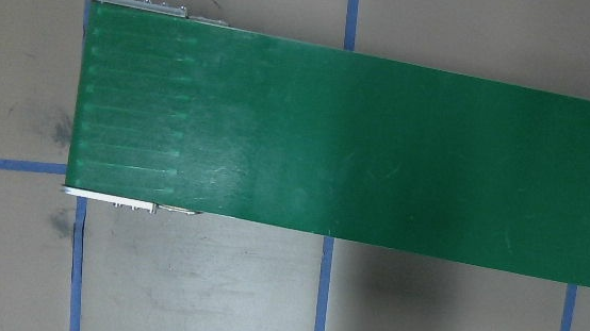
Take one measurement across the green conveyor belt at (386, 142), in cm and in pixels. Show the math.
Real size ≈ 14.6 cm
Endpoints: (367, 241), (402, 63)
Apparent size = √((402 - 367)² + (241 - 63)²) = 181 px
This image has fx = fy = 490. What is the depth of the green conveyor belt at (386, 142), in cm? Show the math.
Depth = focal length · real size / apparent size = 490 · 14.6 / 181 = 39.5 cm
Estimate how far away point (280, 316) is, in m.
0.486
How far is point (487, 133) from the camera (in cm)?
40.0
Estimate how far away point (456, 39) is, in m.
0.459
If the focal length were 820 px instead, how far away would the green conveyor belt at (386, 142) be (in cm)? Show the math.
Depth = focal length · real size / apparent size = 820 · 14.6 / 181 = 66.1 cm
